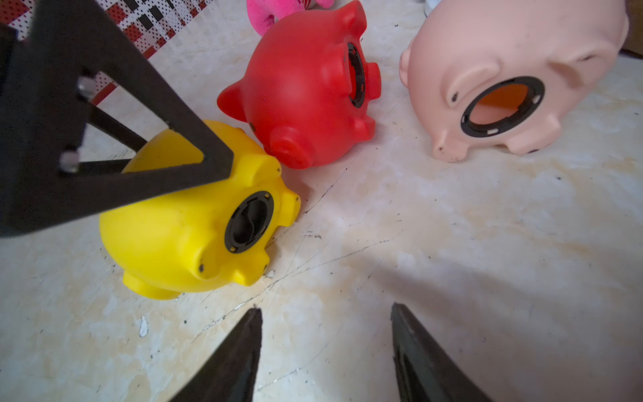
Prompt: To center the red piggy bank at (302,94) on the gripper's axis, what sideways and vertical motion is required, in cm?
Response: 1.5 cm left, 7.8 cm up

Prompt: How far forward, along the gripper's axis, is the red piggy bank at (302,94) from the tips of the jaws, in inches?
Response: ~4.0 in

